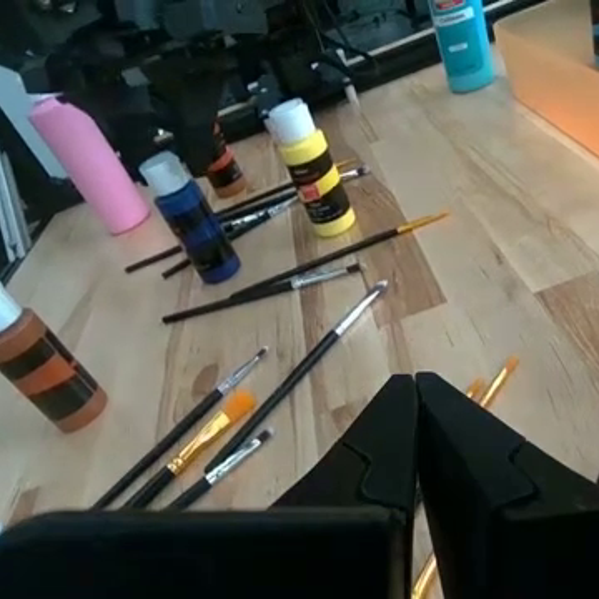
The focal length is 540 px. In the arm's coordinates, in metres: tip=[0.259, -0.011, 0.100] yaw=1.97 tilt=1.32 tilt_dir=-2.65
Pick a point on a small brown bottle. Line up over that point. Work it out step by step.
Small brown bottle: at (17, 341)
Where the gripper would land: below the picture
Gap right in the picture: about -0.231 m
Gap up in the picture: about 0.146 m
Picture right, in the arm's axes = (cos(yaw), sin(yaw)) = (cos(1.97), sin(1.97)) = (-0.389, 0.921)
Picture up, in the arm's axes = (-sin(yaw), cos(yaw)) = (-0.921, -0.389)
Move = gap right * picture right + gap up * picture up = -0.231 * (-0.389, 0.921) + 0.146 * (-0.921, -0.389) = (-0.045, -0.270) m
Target = tip + move = (0.259, -0.011) + (-0.045, -0.270) = (0.214, -0.281) m
Length of the move = sqrt((-0.045)^2 + (-0.270)^2) = 0.274 m
Lined up to begin with (within 0.02 m)? 0.274 >= 0.02, so no
